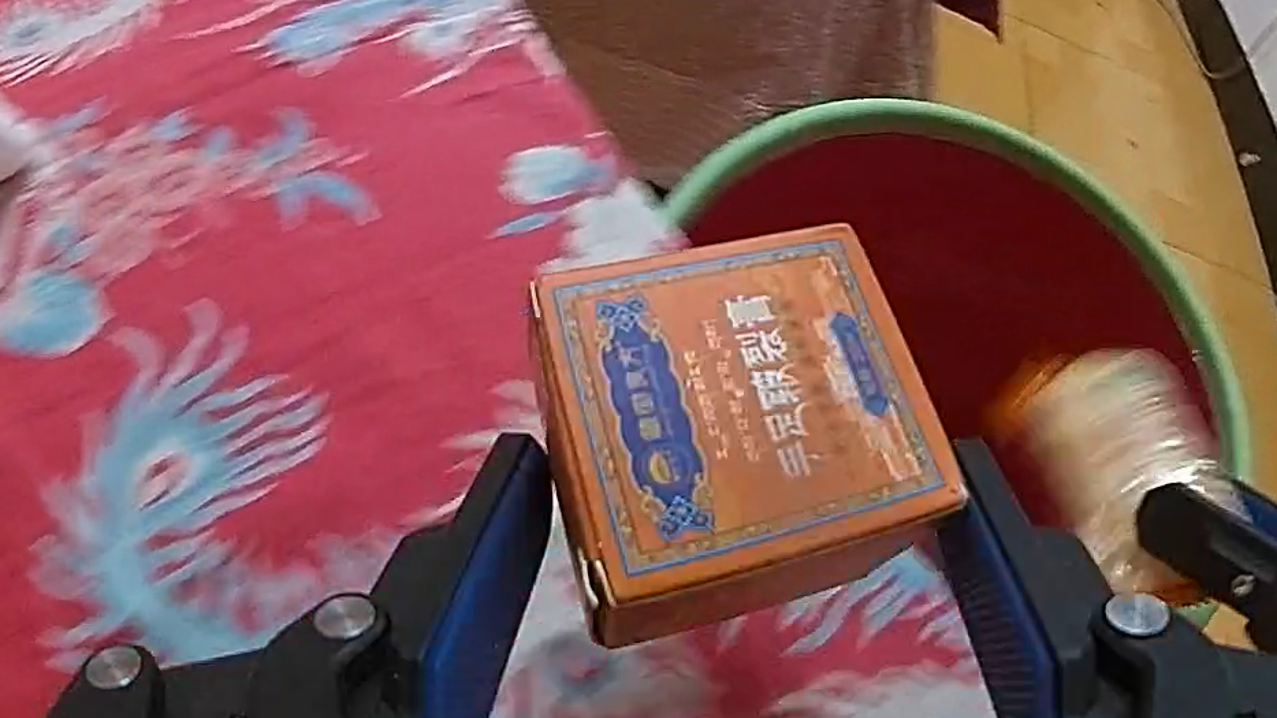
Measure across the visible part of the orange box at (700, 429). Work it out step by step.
True span ≈ 5.0 cm
Endpoints: (553, 471), (916, 368)
Span in pixels = √((916 − 553)² + (471 − 368)²) = 377 px
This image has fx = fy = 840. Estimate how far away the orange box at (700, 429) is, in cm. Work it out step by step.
Distance = focal length × true span ÷ span in pixels = 840 × 5.0 ÷ 377 = 11.1 cm
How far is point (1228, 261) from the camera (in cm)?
125.7
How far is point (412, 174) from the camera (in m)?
0.237
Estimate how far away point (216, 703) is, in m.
0.064
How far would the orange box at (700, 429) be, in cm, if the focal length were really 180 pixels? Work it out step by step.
Distance = focal length × true span ÷ span in pixels = 180 × 5.0 ÷ 377 = 2.4 cm
